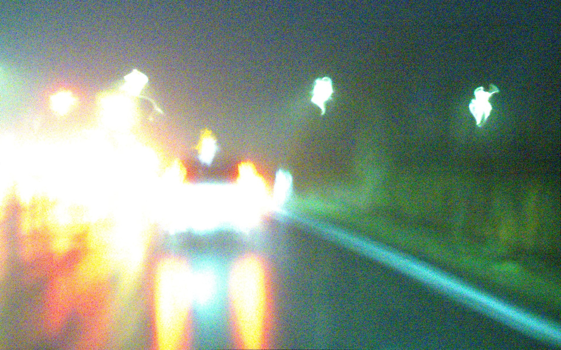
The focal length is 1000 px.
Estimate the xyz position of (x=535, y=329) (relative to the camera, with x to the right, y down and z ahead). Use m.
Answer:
(2.29, 1.40, 8.93)

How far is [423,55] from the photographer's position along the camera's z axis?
3143 cm

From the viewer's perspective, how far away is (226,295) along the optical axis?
1567cm

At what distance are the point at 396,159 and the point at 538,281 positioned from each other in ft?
59.5

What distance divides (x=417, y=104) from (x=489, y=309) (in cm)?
2036

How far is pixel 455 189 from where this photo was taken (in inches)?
981

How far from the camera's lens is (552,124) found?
69.5ft

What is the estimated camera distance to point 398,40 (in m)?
31.6

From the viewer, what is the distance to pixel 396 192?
2977cm

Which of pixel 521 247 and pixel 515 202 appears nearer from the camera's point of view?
pixel 521 247

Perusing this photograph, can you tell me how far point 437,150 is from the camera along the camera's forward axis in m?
27.8

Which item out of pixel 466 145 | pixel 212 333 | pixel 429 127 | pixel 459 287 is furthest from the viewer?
pixel 429 127

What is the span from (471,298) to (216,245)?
569 cm

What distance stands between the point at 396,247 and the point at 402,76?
1480cm

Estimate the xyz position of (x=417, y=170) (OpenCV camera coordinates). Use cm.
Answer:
(390, -4, 2815)

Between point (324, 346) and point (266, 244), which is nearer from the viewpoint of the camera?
point (324, 346)

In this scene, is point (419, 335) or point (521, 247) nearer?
point (419, 335)

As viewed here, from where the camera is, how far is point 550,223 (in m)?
19.3

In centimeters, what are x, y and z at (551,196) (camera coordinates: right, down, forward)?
(534, 48, 1962)

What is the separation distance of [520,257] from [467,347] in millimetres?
8220

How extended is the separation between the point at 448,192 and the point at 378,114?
669cm

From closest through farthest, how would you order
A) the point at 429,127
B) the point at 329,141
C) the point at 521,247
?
the point at 521,247 < the point at 429,127 < the point at 329,141

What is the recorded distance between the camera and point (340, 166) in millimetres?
36765
